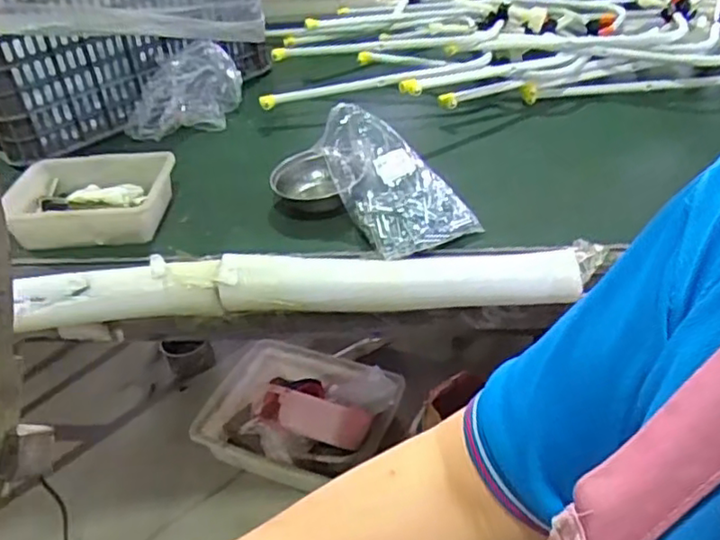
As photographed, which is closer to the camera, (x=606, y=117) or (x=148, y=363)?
(x=606, y=117)

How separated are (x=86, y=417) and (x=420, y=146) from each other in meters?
1.359

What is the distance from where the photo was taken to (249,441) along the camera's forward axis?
5.904 feet

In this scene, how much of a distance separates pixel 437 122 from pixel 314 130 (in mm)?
257

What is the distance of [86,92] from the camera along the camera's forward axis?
1280 mm

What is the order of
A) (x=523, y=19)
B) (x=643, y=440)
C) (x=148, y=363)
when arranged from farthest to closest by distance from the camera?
(x=148, y=363) → (x=523, y=19) → (x=643, y=440)

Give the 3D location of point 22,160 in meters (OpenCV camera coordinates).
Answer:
(-0.640, -0.208, 1.277)

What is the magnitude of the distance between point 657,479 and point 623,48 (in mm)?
1290

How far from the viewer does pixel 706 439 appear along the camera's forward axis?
0.201 m

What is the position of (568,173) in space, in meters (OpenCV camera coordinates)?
(0.377, -0.175, 1.160)

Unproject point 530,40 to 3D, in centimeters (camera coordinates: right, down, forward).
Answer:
(37.1, -50.0, 139.8)

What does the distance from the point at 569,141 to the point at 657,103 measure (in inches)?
8.23

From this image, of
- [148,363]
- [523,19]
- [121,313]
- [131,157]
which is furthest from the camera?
[148,363]

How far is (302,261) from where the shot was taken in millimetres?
943

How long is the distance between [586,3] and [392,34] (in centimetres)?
49.0

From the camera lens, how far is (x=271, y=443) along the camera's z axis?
167.3 cm

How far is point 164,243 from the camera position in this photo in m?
1.010

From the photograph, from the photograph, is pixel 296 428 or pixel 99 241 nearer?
pixel 99 241

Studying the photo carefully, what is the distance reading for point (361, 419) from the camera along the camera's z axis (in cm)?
167.8

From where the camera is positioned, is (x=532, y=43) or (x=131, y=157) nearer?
(x=131, y=157)

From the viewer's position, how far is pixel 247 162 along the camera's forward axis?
127.3 cm

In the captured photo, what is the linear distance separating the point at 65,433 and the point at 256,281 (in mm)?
1316

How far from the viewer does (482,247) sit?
0.958m
